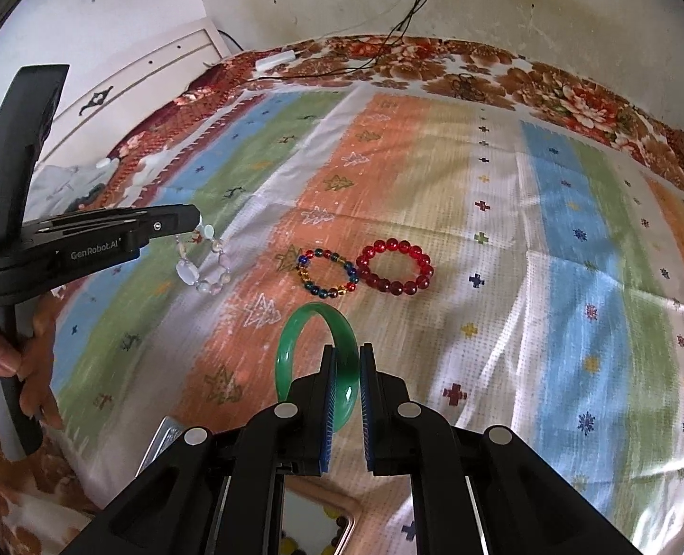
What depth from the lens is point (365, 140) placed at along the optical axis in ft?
1.446

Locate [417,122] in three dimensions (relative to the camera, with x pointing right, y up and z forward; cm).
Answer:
(13.4, 28.1, 46.2)

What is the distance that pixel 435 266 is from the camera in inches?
11.13

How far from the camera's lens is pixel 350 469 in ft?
0.599

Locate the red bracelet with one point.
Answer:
(396, 266)

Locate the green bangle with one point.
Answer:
(301,319)

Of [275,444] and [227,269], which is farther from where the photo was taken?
[227,269]

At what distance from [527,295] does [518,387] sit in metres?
0.095

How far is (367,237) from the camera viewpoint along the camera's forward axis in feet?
1.039

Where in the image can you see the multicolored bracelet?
[328, 274]

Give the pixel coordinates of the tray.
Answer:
[342,540]

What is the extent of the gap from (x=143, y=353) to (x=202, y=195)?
25.7 cm

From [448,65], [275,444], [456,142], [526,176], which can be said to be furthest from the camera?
[448,65]

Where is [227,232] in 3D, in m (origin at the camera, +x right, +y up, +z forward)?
(-0.144, 0.058, 0.347)

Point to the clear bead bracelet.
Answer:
(202, 269)

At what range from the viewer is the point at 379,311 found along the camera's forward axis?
26.5 cm

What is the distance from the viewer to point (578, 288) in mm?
238

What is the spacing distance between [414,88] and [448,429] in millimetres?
712

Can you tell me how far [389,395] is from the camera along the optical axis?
0.286 feet

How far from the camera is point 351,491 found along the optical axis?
0.173 metres

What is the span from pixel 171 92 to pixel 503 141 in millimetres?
1075

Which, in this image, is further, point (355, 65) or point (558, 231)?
point (355, 65)
